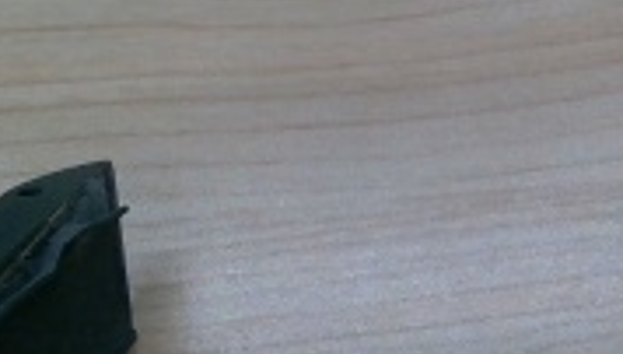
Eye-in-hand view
Not the pixel distance, the real one: how far is the point at (530,89) from the point at (579,138)? Answer: 1.4 centimetres
The point at (264,159) — depth? Answer: 14.8 centimetres
What's the depth of the point at (516,261) in this frame? Answer: 13.3 centimetres
Along the viewing direction, how far away is the point at (141,85)? Answer: 15.9 centimetres
How much distance separates the camera from the point at (383,261)? Answer: 13.6 centimetres
